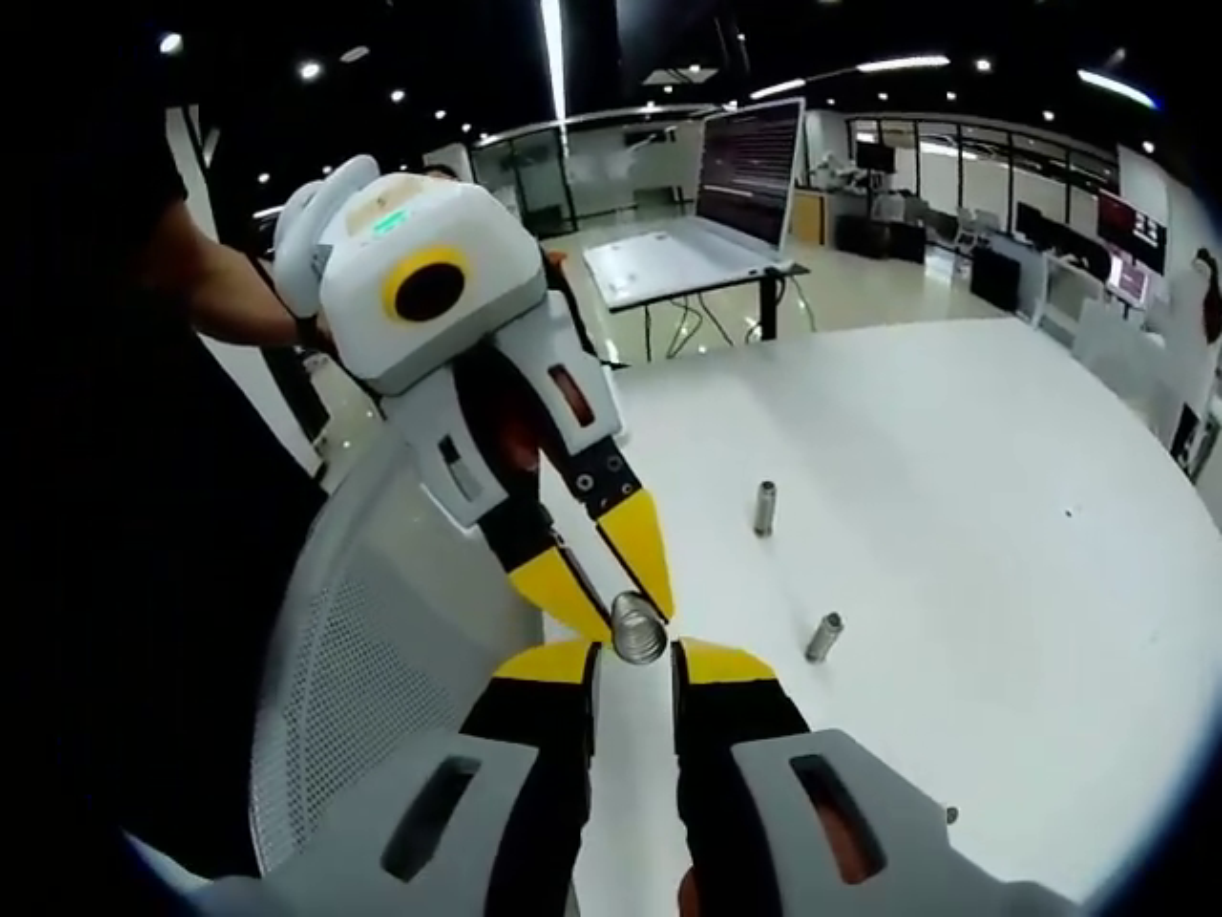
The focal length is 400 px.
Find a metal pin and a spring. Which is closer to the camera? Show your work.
Metal pin: pixel (823, 637), depth ≈ 22.2 cm
Spring: pixel (636, 627), depth ≈ 12.7 cm
Comparison: 12.7 < 22.2
Closer: spring
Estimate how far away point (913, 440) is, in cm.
39.6
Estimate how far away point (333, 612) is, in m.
0.199
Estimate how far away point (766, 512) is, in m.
0.322
